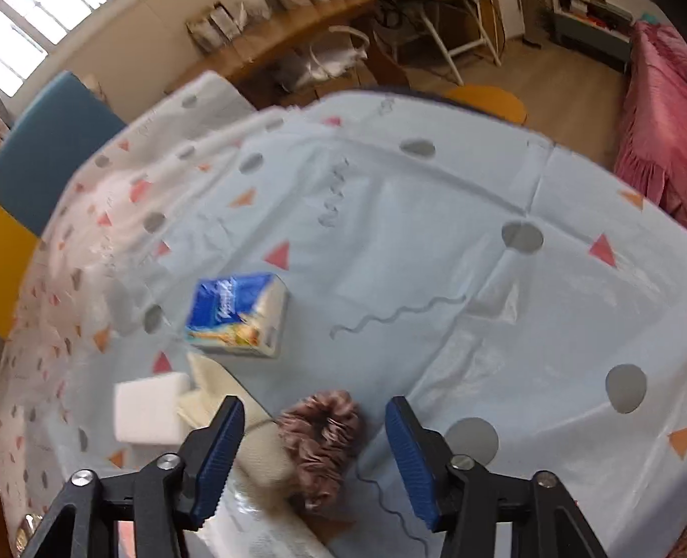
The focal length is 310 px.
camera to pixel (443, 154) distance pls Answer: Around 240 mm.
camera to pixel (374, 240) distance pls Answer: Around 222 mm.
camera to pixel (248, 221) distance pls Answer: Around 279 mm.
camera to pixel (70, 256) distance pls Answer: Around 311 mm.
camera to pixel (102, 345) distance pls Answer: Around 262 mm.
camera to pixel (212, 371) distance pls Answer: Around 179 mm.
